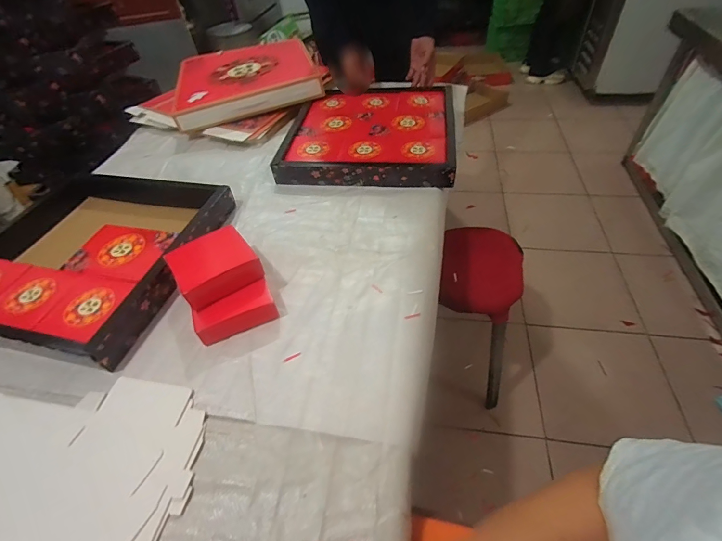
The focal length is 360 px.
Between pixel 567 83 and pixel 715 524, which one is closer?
pixel 715 524

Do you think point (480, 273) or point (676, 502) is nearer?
point (676, 502)

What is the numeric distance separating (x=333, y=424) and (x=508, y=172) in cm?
176.7

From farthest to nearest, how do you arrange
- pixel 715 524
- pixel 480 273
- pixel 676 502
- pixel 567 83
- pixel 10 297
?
pixel 567 83, pixel 480 273, pixel 10 297, pixel 676 502, pixel 715 524

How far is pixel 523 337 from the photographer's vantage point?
3.931ft

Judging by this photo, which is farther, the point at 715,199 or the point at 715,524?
the point at 715,199

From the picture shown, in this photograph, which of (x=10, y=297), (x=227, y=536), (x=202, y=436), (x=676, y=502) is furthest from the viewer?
(x=10, y=297)

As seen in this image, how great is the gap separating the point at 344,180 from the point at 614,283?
111.4cm

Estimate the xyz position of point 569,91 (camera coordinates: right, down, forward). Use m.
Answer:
(1.310, -1.123, 2.280)

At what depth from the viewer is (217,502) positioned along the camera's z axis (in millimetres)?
447

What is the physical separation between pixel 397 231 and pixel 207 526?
0.562 metres

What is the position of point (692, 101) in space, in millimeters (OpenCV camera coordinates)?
(1146, -584, 1254)

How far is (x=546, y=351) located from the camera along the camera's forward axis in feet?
3.816

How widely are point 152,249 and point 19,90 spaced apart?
0.709m

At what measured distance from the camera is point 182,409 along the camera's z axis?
1.724 feet

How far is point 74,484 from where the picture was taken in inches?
18.39

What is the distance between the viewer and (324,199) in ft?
2.760

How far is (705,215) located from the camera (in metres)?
1.166

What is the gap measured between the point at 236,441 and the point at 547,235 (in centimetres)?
150.6

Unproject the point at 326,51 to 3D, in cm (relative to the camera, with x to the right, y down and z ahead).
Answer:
(-12.3, -77.4, 128.4)

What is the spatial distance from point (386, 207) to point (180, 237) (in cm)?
42.4

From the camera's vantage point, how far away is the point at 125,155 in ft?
3.397

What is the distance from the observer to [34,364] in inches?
23.63
